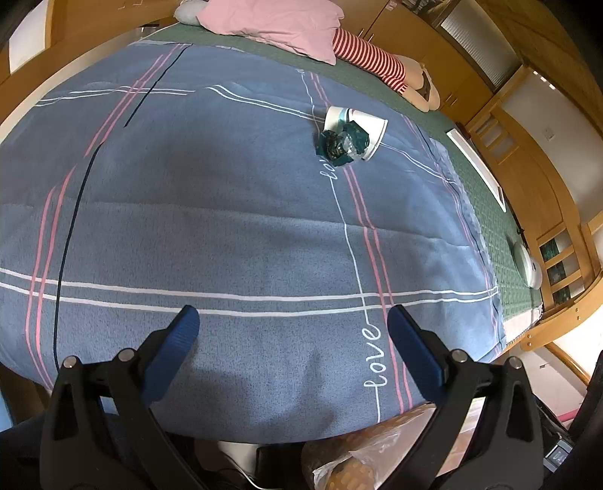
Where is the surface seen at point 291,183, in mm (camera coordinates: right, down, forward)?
(-1, -67, 260)

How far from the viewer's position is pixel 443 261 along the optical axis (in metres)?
0.317

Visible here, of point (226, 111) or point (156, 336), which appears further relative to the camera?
point (226, 111)

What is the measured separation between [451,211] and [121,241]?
55.5 cm

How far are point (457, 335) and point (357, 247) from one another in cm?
22.0

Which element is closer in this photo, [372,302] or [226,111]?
[372,302]

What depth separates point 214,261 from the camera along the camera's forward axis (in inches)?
7.27

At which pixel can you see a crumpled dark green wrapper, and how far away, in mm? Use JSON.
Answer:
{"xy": [342, 145], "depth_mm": 276}

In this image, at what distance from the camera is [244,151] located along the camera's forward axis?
256 mm

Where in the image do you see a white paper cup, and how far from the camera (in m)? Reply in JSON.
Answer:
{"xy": [374, 129], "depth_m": 0.277}

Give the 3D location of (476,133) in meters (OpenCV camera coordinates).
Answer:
(1.407, -0.835, 1.199)

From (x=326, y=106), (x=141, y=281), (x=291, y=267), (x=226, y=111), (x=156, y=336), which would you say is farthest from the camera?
(x=326, y=106)

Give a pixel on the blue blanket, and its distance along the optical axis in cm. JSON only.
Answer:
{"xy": [234, 210], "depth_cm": 21.4}

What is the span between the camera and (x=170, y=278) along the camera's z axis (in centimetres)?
16.4

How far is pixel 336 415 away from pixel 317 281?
0.425 feet

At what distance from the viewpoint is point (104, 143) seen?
0.184 metres

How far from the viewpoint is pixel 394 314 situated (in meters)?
0.101

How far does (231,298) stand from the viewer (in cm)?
17.7

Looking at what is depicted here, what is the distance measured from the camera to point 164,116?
0.769 feet

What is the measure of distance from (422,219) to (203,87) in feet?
1.378
